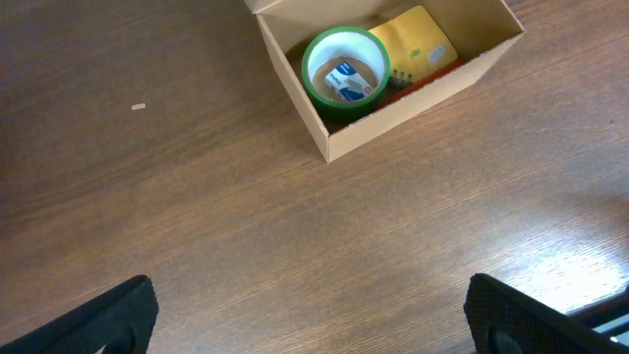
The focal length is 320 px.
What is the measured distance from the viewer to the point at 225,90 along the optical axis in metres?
0.381

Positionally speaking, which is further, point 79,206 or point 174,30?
point 174,30

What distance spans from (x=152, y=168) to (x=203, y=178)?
63mm

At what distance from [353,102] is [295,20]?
4.21 inches

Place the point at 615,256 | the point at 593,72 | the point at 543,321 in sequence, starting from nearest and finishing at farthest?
the point at 543,321 → the point at 615,256 → the point at 593,72

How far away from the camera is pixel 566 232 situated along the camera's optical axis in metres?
0.333

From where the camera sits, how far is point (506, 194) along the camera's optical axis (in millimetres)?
343

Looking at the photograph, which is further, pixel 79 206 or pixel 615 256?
pixel 79 206

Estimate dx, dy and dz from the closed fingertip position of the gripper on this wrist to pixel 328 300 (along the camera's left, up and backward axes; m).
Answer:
(-0.015, -0.096, -0.242)

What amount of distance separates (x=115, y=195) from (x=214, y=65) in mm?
193

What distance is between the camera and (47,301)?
0.354m

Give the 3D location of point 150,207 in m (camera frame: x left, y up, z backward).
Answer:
(0.188, -0.035, -0.364)

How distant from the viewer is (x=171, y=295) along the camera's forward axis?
34.7cm

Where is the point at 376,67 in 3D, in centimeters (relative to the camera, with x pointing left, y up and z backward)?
(-6.8, 12.2, -35.2)

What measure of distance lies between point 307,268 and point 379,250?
81 millimetres

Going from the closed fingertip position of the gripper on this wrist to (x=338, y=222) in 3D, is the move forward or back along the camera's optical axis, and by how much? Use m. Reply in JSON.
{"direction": "forward", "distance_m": 0.254}

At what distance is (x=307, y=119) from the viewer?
332mm

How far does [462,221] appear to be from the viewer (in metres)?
0.342

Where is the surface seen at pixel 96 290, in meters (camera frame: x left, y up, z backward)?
(0.244, -0.126, -0.352)

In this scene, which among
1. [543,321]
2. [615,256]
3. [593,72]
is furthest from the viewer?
[593,72]

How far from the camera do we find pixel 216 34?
1.290ft

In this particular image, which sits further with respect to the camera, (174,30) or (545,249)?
(174,30)

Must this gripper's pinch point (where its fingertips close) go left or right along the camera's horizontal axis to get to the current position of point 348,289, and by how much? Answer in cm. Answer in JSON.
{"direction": "right", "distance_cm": 3.6}

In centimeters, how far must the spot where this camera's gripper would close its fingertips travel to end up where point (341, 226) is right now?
25.6

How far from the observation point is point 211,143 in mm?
371

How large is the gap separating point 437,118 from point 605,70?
197 mm

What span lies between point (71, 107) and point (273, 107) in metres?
0.253
